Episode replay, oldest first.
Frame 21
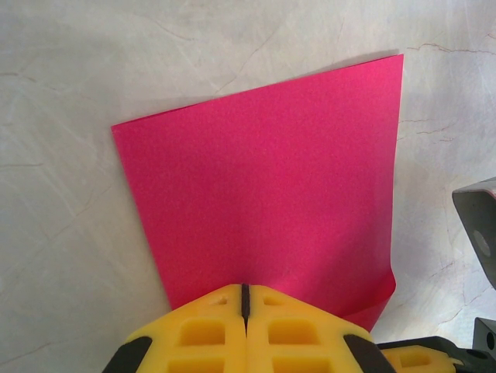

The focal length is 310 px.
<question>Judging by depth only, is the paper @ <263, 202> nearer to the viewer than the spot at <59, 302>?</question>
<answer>No.</answer>
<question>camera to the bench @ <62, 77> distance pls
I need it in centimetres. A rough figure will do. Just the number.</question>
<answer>6</answer>
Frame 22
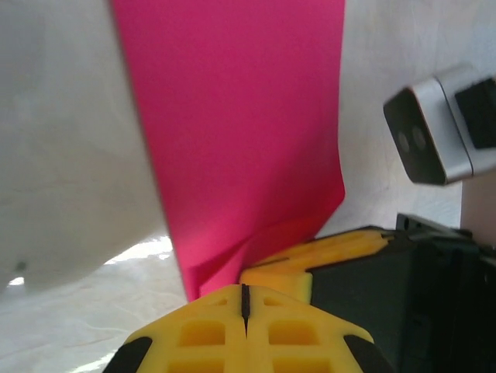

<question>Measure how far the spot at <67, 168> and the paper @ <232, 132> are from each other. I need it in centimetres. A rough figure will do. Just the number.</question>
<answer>5</answer>
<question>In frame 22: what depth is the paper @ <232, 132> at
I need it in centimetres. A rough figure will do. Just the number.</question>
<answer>11</answer>
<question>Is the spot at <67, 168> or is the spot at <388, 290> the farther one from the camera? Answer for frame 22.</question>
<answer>spot at <388, 290></answer>
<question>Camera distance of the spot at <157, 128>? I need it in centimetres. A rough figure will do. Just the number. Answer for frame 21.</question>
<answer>7</answer>
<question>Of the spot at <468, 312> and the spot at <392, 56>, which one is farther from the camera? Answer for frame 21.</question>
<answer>spot at <468, 312></answer>
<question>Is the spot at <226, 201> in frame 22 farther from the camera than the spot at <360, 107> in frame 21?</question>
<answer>Yes.</answer>
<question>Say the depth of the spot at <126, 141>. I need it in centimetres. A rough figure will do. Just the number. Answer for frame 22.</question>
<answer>9</answer>
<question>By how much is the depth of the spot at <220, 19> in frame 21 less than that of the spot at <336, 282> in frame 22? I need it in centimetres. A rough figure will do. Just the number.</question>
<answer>4</answer>
